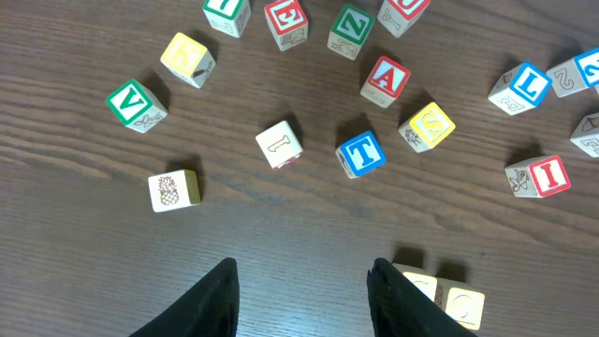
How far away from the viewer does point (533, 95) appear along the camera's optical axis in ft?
0.856

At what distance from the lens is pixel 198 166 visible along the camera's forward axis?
279 millimetres

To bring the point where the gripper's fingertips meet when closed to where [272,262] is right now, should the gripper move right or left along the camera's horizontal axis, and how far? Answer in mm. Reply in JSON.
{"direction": "left", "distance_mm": 25}

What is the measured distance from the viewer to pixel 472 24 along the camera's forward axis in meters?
0.297

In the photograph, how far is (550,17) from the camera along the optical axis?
0.982ft

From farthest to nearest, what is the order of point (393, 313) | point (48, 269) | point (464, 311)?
point (48, 269), point (464, 311), point (393, 313)

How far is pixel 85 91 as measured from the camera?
28.2 cm

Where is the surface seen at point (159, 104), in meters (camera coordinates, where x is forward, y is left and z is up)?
(0.270, 0.127, 0.058)

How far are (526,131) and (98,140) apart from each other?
404 mm

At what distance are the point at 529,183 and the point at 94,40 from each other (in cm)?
41.9

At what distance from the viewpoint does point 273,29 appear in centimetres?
26.3

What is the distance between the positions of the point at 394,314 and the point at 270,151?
19.3 centimetres

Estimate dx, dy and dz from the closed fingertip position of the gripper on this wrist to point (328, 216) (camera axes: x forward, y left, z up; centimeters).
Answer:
(18.4, -2.5, -1.0)

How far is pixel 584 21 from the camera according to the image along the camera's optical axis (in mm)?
300

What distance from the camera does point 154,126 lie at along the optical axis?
11.06 inches

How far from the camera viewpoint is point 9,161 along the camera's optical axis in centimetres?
27.6

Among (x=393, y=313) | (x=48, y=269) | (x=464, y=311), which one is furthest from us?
(x=48, y=269)

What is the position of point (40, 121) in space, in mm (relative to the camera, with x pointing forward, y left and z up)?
(279, 242, 44)

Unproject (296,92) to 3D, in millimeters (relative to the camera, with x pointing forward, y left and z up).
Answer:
(287, 5, 72)

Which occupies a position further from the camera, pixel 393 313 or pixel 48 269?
pixel 48 269

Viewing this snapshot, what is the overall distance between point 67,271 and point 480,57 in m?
0.434

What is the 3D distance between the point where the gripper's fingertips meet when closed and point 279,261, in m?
0.187

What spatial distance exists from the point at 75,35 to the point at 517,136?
43.3 cm

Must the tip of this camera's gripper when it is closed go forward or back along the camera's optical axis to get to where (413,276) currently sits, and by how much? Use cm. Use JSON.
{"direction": "forward", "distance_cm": 15.2}

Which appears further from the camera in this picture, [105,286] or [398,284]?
[105,286]

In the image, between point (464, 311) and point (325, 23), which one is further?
point (325, 23)

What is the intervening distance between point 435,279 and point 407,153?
11.1 cm
